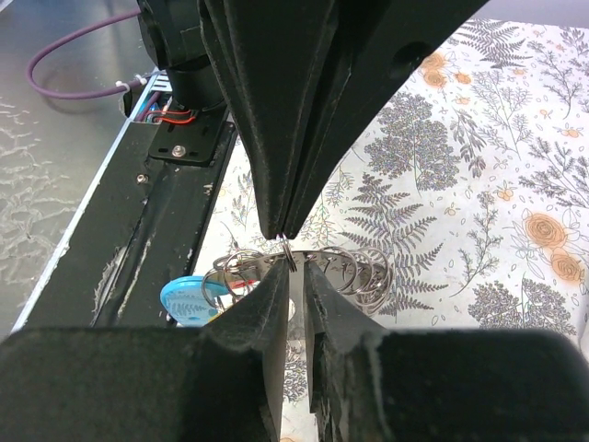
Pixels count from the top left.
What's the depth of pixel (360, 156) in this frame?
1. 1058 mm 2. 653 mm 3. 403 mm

3. 403 mm

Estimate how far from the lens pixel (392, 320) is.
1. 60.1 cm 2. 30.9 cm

2. 30.9 cm

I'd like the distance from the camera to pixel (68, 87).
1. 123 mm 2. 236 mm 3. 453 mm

3. 453 mm

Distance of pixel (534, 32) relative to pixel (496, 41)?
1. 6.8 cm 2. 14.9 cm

1. 6.8 cm

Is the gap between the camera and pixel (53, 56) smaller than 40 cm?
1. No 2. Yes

1. No

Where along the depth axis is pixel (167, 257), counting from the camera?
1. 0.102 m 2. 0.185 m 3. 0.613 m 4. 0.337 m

4. 0.337 m

